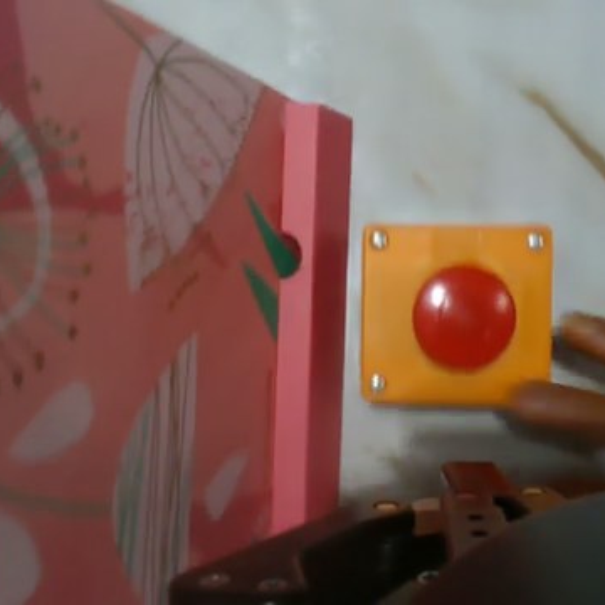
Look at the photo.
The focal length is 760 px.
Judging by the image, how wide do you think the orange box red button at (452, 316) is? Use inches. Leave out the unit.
3.1
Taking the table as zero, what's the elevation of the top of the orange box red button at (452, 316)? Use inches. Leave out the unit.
2.9
